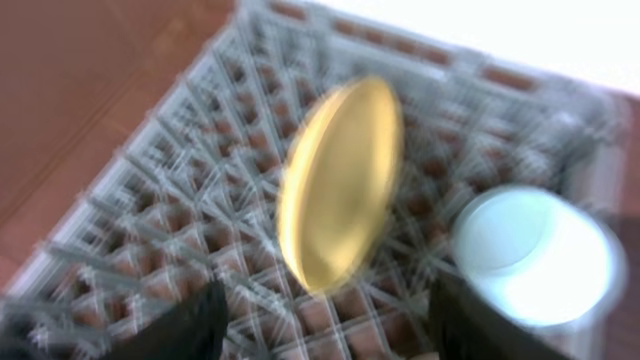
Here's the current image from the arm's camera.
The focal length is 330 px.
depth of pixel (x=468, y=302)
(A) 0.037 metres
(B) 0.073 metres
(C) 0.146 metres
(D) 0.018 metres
B

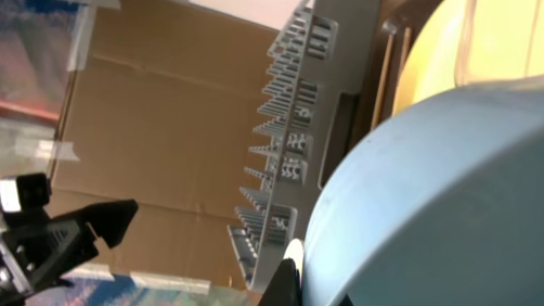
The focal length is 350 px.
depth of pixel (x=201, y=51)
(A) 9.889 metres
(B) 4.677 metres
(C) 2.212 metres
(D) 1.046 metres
D

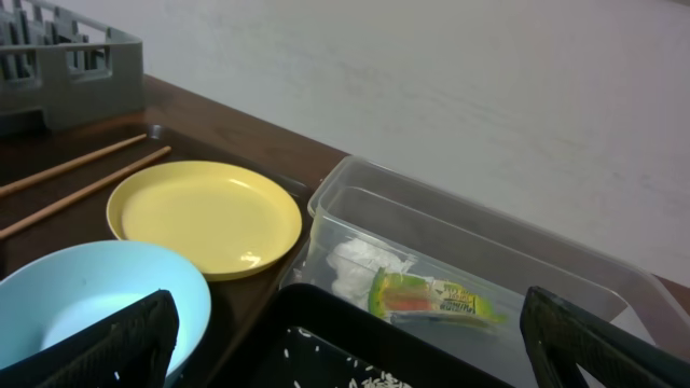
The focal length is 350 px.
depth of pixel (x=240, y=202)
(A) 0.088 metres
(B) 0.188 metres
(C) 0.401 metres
C

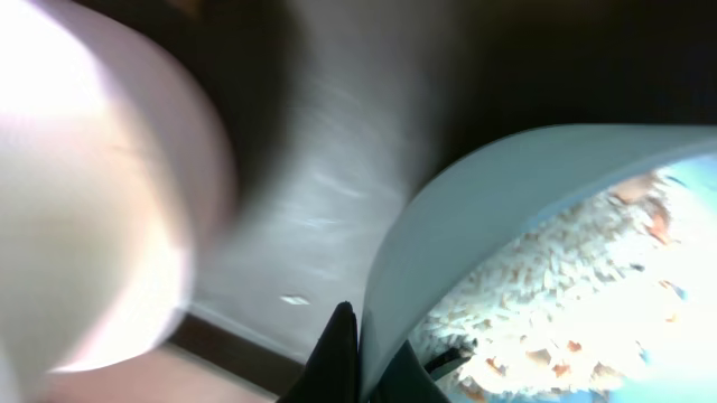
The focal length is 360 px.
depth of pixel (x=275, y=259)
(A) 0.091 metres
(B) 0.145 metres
B

